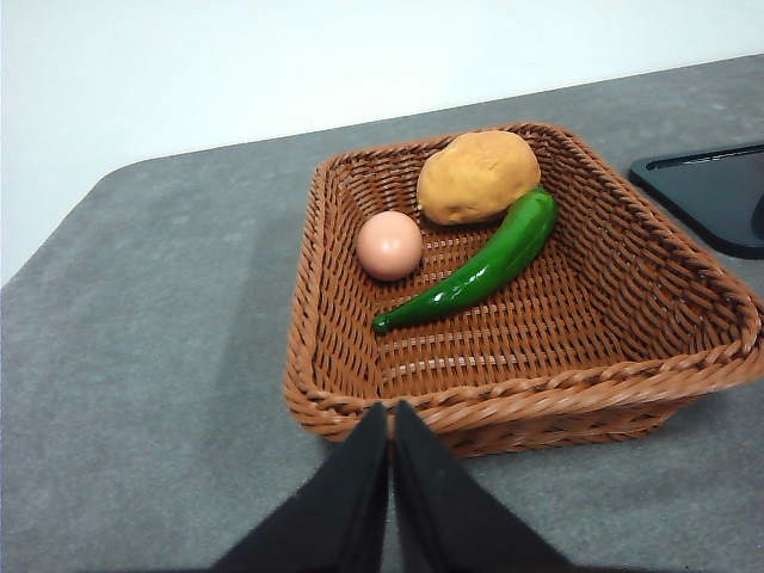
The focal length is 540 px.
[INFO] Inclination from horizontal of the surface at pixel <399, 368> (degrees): 3
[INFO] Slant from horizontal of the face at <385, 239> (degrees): 30
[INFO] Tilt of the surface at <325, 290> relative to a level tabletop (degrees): 67
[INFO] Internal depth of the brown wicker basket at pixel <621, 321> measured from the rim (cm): 5.4
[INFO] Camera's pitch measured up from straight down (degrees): 57
